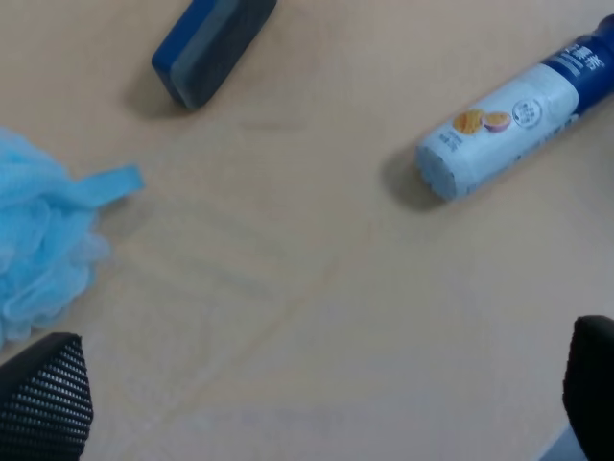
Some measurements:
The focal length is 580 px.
<question>Range to the spot at (479, 353)?</question>
<answer>Approximately 15.5 inches.</answer>
<question>Range to the spot at (378, 59)?</question>
<answer>Approximately 17.1 inches.</answer>
<question>Range to the spot at (542, 216)?</question>
<answer>Approximately 16.4 inches.</answer>
